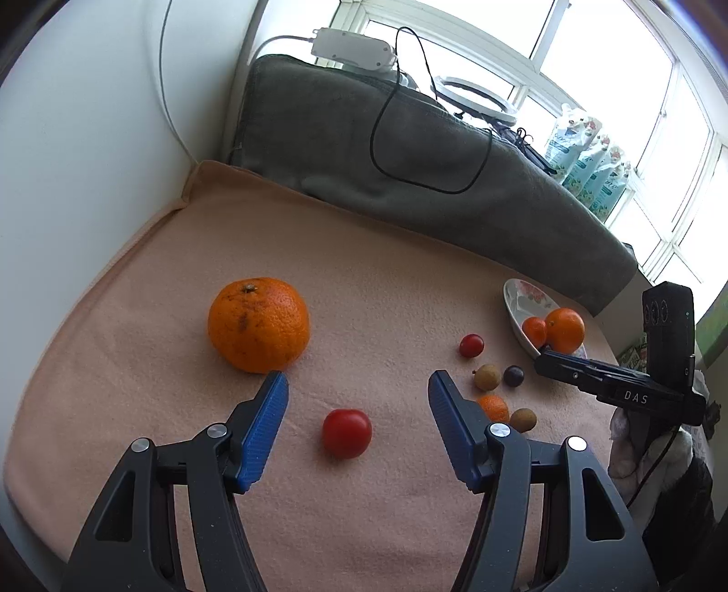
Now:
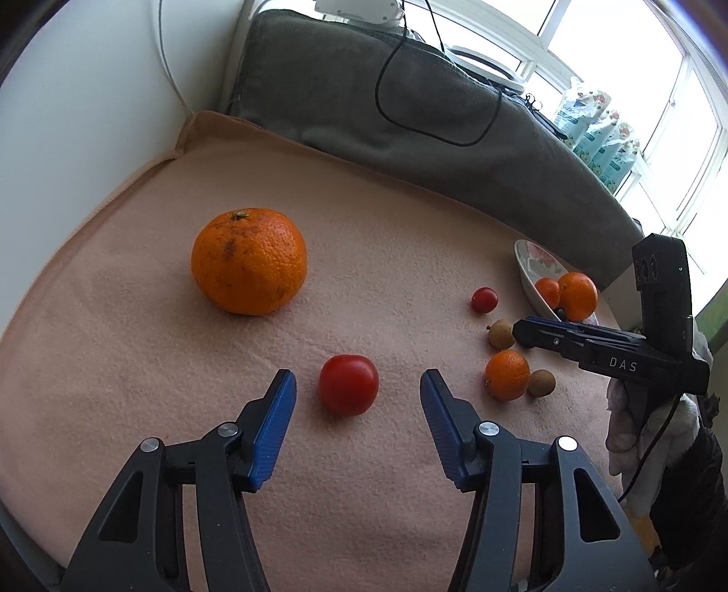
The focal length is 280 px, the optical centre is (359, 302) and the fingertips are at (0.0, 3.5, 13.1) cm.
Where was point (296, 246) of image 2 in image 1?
[300, 316]
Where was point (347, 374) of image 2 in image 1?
[345, 425]
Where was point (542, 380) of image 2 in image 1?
[523, 418]
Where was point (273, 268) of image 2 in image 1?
[281, 338]
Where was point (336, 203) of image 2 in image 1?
[335, 256]
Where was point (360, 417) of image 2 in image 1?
[357, 458]
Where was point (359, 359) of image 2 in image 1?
[355, 412]
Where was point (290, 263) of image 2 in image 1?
[295, 332]
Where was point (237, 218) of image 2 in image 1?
[247, 291]
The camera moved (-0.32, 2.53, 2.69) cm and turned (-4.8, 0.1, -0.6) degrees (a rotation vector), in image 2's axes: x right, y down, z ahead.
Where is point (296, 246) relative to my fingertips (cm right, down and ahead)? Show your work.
Same point in image 1: (300, 316)
Lens distortion: small
Without the rotation = (300, 316) rotated by (4.8, -0.1, 0.6) degrees = (300, 292)
Disparity in y = 292 - 246 = 46 px
Pixels from centre = 292 - 302 = -10 px
Depth = (focal length * move down - pixels from centre * move ahead) / disparity = (280 * 2.53 - (-10) * 2.69) / 46 = (708.4 - (-26.9)) / 46 = 735.3 / 46 = 16.0 cm
Right of the camera = (x - centre x) * depth / focal length = (296 - 359) * 16.0 / 280 = -3.6 cm
Down from the camera = (y - centre y) * depth / focal length = (246 - 302) * 16.0 / 280 = -3.2 cm
Offset = (right, down, depth) - fingertips = (-3.6, -3.2, 16.0) - (0.0, 3.5, 13.1) = (-3.6, -6.7, 2.9) cm
Between the fingers? no
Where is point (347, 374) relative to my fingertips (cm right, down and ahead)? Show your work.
Same point in image 1: (345, 425)
Lens distortion: too large to triangulate
Depth by eye ≈ 13.5 cm
Right of the camera = (x - centre x) * depth / focal length = (347 - 359) * 13.5 / 280 = -0.6 cm
Down from the camera = (y - centre y) * depth / focal length = (374 - 302) * 13.5 / 280 = 3.5 cm
Offset = (right, down, depth) - fingertips = (-0.6, 3.5, 13.5) - (0.0, 3.5, 13.1) = (-0.6, 0.0, 0.4) cm
Between the fingers? yes
